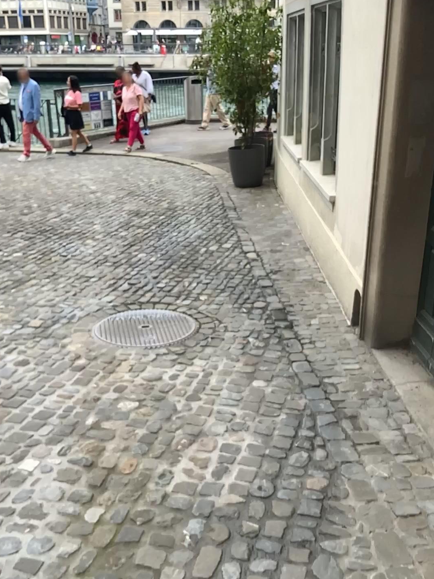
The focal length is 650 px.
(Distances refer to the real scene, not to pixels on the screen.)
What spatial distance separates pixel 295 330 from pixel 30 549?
2393 millimetres

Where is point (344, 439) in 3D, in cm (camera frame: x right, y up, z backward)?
(60, -71, -305)

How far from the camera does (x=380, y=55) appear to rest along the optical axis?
11.7 ft

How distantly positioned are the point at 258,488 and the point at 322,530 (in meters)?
0.36

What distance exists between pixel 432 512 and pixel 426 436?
1.96 feet

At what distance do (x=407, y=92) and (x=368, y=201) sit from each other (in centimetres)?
62

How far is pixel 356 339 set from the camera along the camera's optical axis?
409 centimetres

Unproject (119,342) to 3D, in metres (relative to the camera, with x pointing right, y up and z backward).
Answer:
(-0.62, -0.33, -4.13)

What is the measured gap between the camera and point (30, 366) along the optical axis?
12.4 feet

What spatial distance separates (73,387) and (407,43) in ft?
8.26

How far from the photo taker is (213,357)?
3907 mm

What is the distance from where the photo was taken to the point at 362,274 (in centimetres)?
394

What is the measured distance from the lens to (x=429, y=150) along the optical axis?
11.9 ft

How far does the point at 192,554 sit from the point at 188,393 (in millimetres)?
1233

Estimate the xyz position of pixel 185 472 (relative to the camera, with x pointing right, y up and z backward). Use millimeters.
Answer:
(-134, -788, -2782)

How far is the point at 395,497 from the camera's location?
262cm

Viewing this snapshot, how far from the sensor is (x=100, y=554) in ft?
7.51

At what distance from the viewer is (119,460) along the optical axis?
9.36ft
